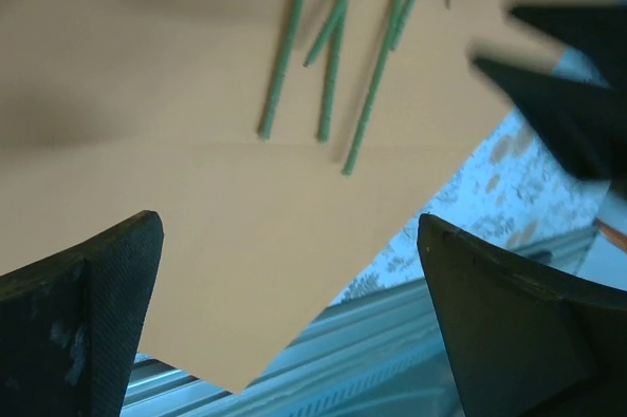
Relative to where the hand is now, is the paper at (115, 38) left or right?
left

What forward distance along the approach axis separates the fingertips from the paper at (115, 38) in m? Just the number.
0.061

